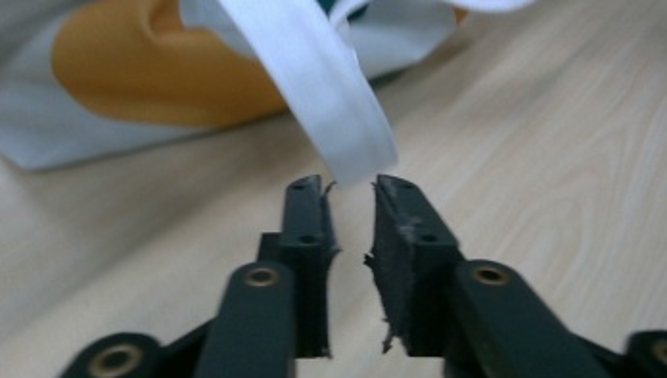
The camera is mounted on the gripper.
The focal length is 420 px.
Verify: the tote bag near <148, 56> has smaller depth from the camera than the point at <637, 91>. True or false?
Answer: true
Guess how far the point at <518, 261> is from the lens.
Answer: It's roughly 7.8 inches from the lens.
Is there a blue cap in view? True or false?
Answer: false
